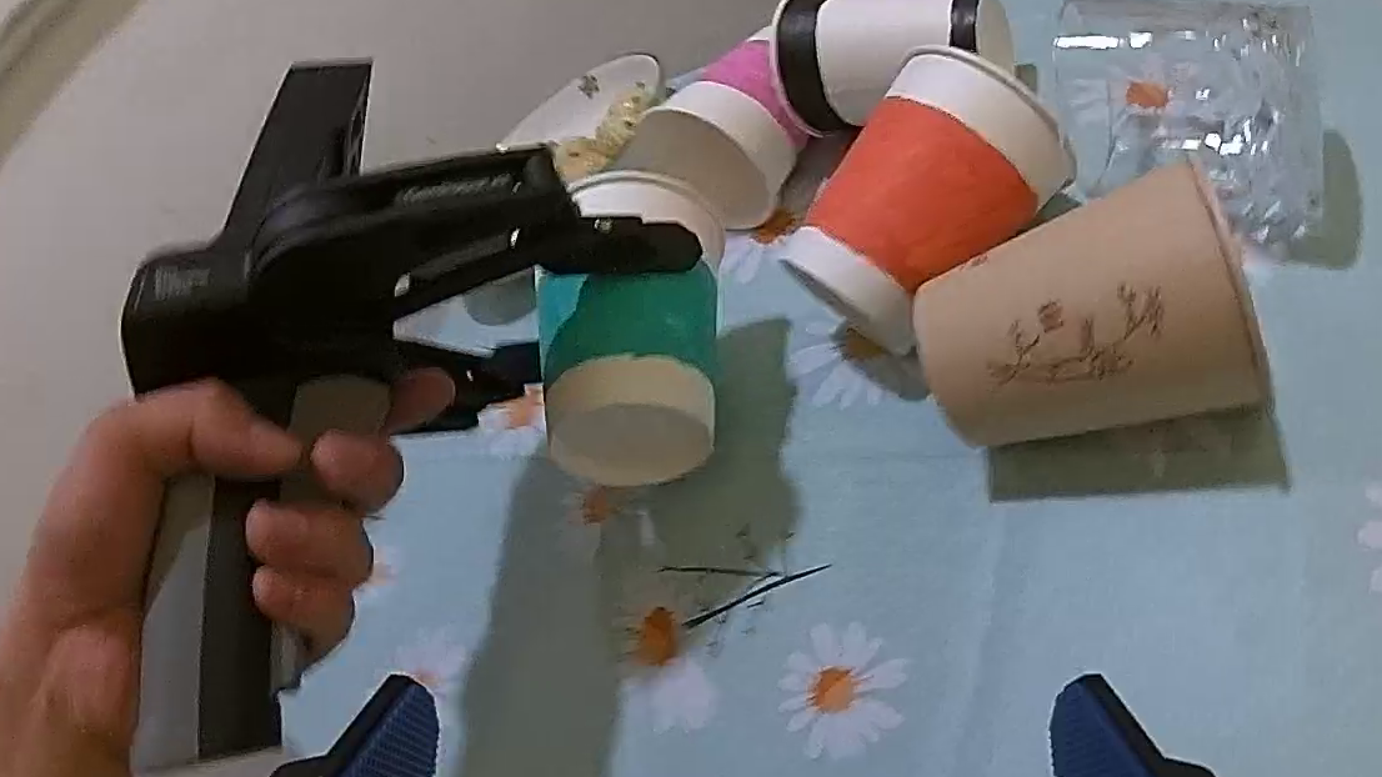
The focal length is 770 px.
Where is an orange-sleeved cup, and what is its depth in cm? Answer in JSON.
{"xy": [957, 156], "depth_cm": 21.6}
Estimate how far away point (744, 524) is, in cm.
27.2
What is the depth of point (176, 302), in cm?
15.6
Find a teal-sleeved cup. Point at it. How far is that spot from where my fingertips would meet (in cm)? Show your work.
Where the fingertips would meet: pixel (742, 687), depth ≈ 12.9 cm
Teal-sleeved cup: pixel (631, 347), depth ≈ 23.3 cm
Ahead = object depth − fingertip depth = 23.3 − 12.9 = 10.4 cm
Right of the fingertips ≈ -3.3 cm
Down from the fingertips ≈ -7.6 cm
Distance = √(ahead² + right² + down²) = √(10.4² + (-3.3)² + (-7.6)²) = 13.3 cm
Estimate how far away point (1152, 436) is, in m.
0.196
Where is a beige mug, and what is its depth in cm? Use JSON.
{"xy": [1117, 314], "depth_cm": 15.9}
